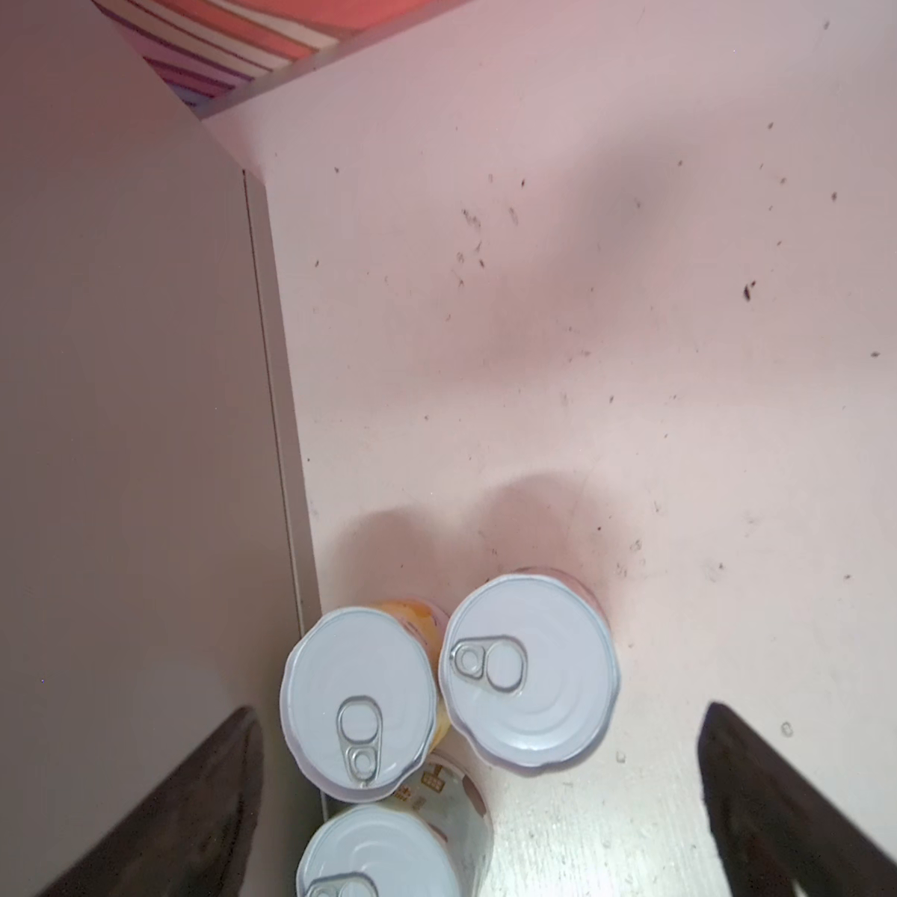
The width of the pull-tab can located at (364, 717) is 2.9 inches.
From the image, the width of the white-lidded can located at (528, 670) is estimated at 2.9 inches.
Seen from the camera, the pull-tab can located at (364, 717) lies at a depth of 8.7 inches.
